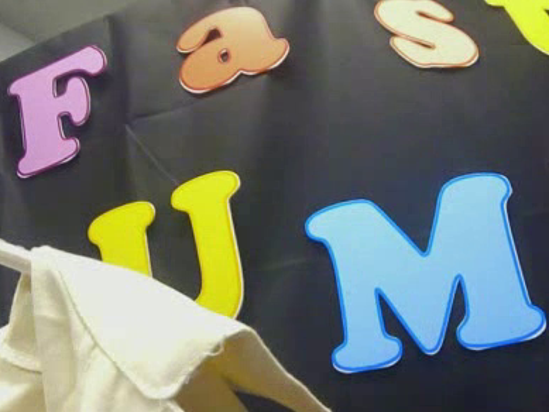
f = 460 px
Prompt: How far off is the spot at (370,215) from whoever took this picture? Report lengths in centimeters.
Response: approximately 70 centimeters

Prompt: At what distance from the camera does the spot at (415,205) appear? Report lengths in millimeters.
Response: approximately 693 millimeters

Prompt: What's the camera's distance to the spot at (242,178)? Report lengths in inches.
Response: approximately 29 inches

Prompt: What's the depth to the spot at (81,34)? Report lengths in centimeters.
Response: approximately 96 centimeters

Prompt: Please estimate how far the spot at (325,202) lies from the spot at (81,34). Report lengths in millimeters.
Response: approximately 750 millimeters

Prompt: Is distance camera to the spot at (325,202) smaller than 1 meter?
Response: yes

